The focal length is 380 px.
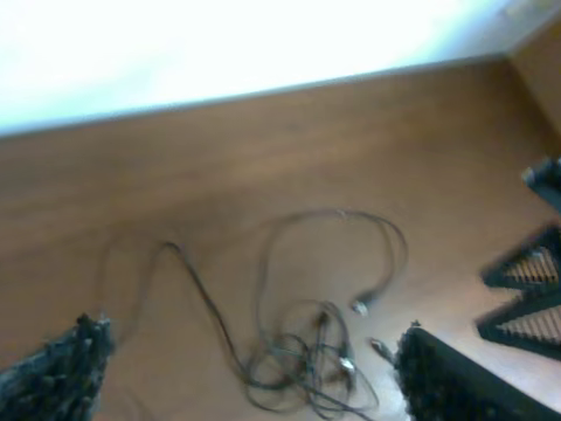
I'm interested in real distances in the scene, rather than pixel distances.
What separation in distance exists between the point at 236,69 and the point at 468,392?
53.9cm

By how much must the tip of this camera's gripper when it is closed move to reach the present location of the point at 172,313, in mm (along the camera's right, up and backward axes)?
(-127, -93, -363)

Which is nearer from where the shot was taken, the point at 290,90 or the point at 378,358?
the point at 378,358

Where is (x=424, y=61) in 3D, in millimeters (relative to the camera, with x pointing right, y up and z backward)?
(300, 312, -807)

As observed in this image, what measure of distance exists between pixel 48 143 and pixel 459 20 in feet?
2.342

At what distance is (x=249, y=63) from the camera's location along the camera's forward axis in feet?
1.805

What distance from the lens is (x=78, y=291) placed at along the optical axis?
1.404ft

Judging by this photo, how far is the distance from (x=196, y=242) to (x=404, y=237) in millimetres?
342

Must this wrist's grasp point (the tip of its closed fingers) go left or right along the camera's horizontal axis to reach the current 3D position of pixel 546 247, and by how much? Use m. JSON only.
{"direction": "right", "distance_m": 0.233}

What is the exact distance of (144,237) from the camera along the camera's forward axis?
0.479 m

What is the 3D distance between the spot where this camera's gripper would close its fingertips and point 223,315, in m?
0.404

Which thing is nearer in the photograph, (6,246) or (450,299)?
(6,246)

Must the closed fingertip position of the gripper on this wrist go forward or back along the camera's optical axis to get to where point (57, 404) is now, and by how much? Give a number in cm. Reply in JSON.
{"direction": "back", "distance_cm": 1.8}

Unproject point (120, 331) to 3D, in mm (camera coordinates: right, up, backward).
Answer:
(-186, -140, -429)

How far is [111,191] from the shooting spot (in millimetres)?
485

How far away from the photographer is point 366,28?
1.953ft

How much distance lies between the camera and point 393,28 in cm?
63.0

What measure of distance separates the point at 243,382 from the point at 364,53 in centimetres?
56.0

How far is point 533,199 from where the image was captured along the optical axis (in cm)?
79.5

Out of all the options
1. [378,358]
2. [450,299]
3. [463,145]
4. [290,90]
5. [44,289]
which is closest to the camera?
[44,289]

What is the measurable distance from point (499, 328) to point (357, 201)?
0.360m

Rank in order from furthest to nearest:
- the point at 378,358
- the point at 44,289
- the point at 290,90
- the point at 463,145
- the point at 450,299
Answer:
the point at 463,145 > the point at 290,90 > the point at 450,299 > the point at 378,358 > the point at 44,289

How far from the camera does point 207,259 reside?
0.499 m

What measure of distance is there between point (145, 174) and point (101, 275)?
0.146 meters

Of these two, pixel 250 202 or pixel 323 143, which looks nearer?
pixel 250 202

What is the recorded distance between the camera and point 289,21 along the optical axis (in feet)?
1.640

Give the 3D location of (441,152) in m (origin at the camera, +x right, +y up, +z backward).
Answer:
(0.308, 0.111, -0.746)
